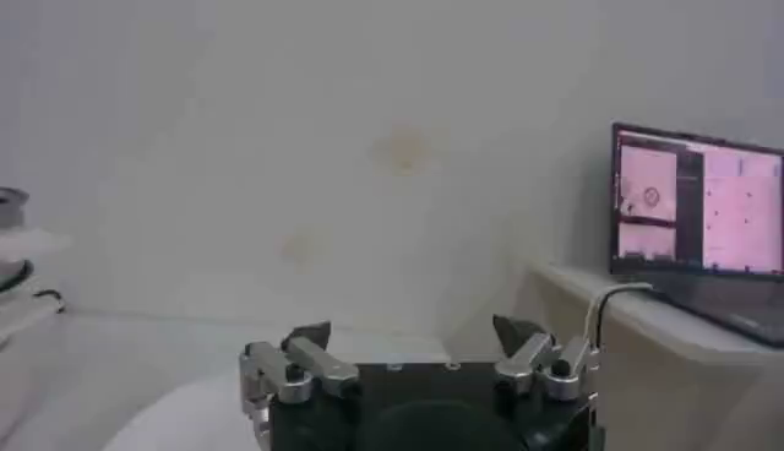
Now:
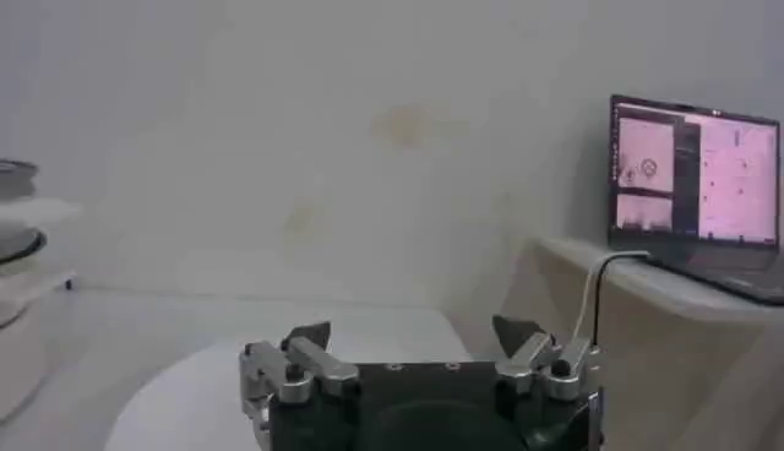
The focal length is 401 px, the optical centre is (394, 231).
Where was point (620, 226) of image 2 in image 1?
[622, 255]
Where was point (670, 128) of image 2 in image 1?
[673, 156]
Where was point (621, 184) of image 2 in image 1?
[623, 213]
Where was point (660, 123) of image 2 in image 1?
[663, 151]
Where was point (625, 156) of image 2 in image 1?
[627, 184]
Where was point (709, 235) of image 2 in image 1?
[714, 266]
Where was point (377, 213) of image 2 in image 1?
[375, 239]
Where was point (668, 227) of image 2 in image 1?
[671, 257]
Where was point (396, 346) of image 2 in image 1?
hidden
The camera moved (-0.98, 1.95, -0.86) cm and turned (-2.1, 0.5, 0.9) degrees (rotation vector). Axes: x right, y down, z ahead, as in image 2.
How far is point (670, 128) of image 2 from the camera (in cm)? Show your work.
In image 1: (673, 156)
Lens distortion: small
Corrected for the turn = (673, 156) rotated by (2.1, -0.5, -0.9) degrees = (669, 137)
Disparity in y = 137 - 128 = 9 px, too small to triangulate
Depth: about 69.4 cm
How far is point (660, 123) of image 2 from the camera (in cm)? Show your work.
In image 1: (663, 151)
Lens distortion: small
Corrected for the turn = (663, 151) rotated by (2.1, -0.5, -0.9) degrees = (659, 132)
Disparity in y = 132 - 123 = 9 px, too small to triangulate
Depth: about 69.1 cm
